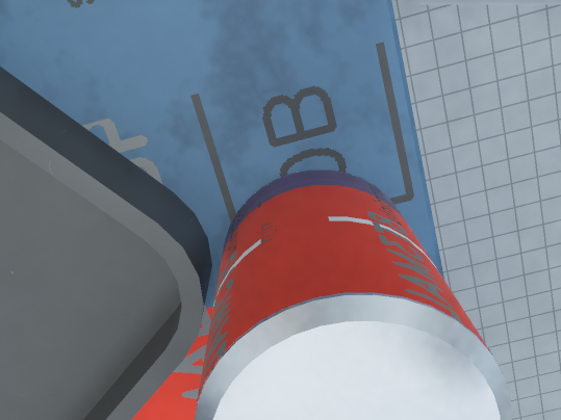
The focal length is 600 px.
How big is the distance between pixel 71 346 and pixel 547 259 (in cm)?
120.0

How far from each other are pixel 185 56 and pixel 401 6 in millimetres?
960

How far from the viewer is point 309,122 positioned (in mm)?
220

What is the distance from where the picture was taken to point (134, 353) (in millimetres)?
247

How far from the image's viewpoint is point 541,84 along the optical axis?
113.5 centimetres

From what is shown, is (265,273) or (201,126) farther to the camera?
(201,126)

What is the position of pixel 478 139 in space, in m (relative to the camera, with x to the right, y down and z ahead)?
(0.385, -0.137, 1.167)

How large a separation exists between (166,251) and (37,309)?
0.252 feet

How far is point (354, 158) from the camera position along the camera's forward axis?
0.225m

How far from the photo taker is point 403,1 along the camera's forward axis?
108.1 cm

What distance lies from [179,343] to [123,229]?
0.166 feet

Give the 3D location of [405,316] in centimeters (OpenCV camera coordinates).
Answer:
(2.6, 2.2, 12.4)

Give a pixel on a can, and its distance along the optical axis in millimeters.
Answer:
(339,342), 124 millimeters

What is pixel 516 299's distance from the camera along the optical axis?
1.283 m

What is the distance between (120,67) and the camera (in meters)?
0.212

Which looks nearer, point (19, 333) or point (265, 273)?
point (265, 273)

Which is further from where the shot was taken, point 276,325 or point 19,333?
point 19,333

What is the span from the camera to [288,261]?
0.488 ft
